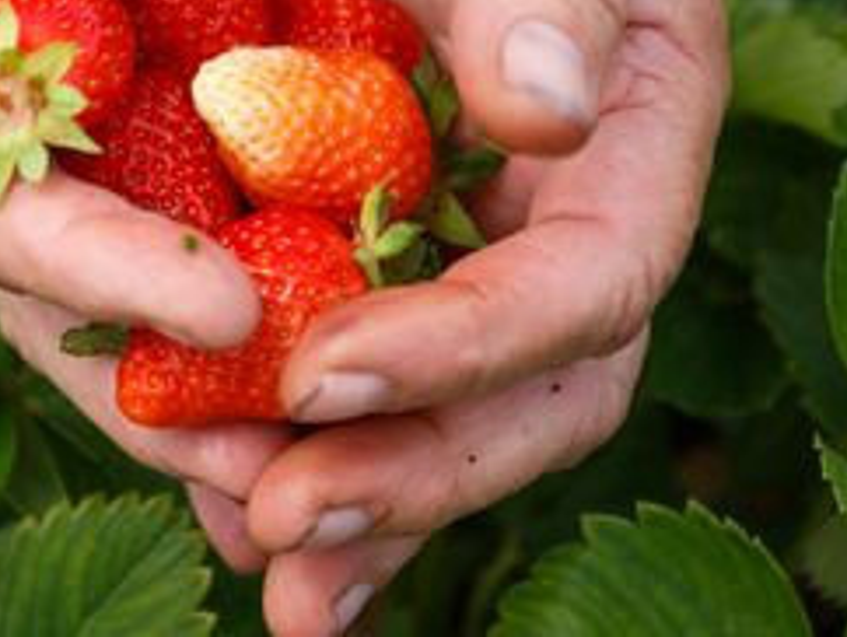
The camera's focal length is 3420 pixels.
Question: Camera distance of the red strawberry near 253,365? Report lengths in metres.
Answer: 0.487 metres or so.

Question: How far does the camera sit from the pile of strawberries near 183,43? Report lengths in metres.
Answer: It's about 0.537 metres away.

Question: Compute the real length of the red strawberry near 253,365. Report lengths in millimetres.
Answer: It's about 39 millimetres long.

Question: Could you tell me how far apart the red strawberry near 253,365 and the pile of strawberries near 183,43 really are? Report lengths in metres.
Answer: Just about 0.069 metres.

